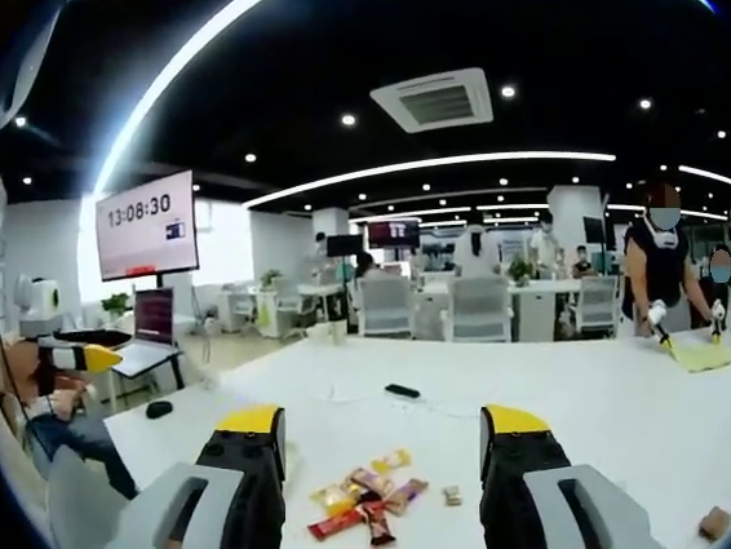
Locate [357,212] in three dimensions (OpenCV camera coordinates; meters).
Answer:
(-0.182, -1.292, 5.612)

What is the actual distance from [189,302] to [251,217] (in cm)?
230.7

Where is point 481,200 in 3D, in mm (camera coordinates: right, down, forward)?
(2229, -1454, 4859)

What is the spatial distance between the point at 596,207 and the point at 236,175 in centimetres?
657.4

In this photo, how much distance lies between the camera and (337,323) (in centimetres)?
120.6

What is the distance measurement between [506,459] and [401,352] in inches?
42.96

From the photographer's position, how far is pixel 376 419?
0.612 metres

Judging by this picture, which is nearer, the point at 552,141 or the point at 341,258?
the point at 552,141

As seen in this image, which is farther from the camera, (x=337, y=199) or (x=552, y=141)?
(x=337, y=199)

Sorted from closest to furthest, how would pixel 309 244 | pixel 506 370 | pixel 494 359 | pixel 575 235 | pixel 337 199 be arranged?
pixel 506 370 → pixel 494 359 → pixel 575 235 → pixel 337 199 → pixel 309 244

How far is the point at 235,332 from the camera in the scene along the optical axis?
4.597 metres

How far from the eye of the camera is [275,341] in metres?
4.002

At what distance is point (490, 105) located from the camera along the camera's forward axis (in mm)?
1930

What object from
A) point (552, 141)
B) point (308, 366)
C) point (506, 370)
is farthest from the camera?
point (552, 141)

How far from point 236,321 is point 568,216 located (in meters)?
6.611

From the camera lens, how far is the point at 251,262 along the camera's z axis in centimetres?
557.5

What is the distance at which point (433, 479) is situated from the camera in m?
0.373

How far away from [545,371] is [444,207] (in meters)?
4.595

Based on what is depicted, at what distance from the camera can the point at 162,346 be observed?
0.835 meters

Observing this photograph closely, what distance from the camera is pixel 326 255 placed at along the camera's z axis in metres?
4.441

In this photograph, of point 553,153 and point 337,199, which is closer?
point 553,153

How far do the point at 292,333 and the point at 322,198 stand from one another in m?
2.899

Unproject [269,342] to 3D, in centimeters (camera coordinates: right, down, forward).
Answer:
(-150.5, 104.9, 397.9)
